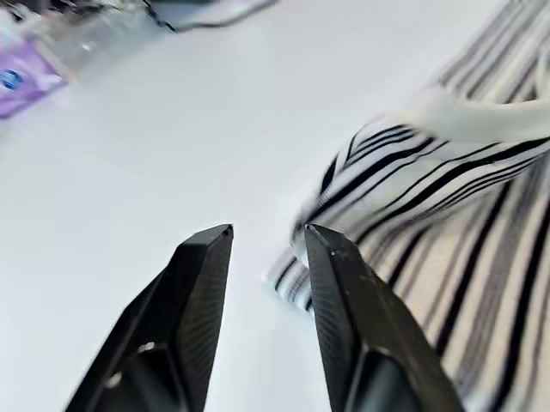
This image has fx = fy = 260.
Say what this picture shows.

A black two-fingered gripper reaches toward striped fabric lying on a white surface.

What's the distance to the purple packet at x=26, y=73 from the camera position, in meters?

0.383

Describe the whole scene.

Two black gripper fingers extend from the bottom of the view over a plain white surface, with one finger at the edge of a striped black, white and beige fabric on the right. In the blurry upper left there is a purple packet beside some clear plastic, and a dark cable runs along the top.

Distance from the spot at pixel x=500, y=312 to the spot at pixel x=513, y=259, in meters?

0.026

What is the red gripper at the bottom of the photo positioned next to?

The gripper is actually black, and it is next to a piece of striped fabric.

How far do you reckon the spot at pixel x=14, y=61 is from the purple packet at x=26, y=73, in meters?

0.021

